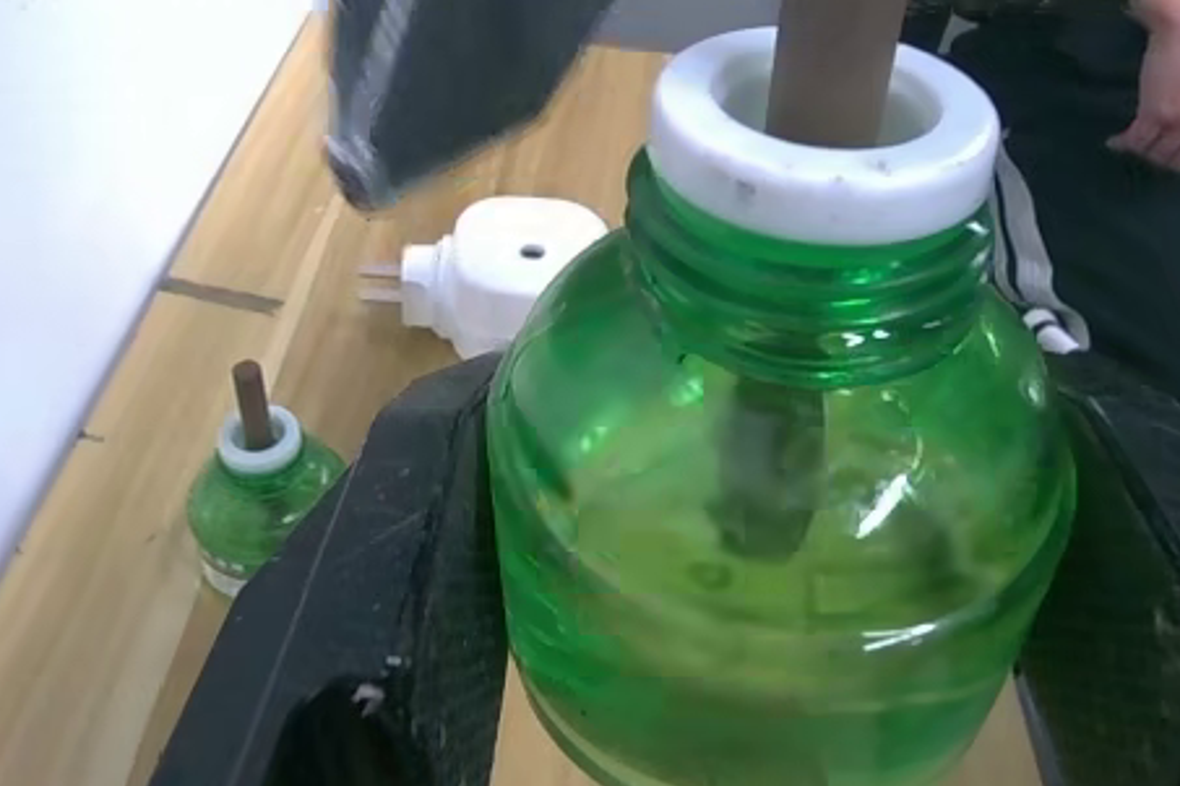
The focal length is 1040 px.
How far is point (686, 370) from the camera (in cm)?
6.7
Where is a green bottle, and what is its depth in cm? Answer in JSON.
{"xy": [780, 459], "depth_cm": 6.6}
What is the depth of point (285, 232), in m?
0.410
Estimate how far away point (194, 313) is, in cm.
37.2
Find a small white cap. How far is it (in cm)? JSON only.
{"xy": [913, 186], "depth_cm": 5.9}
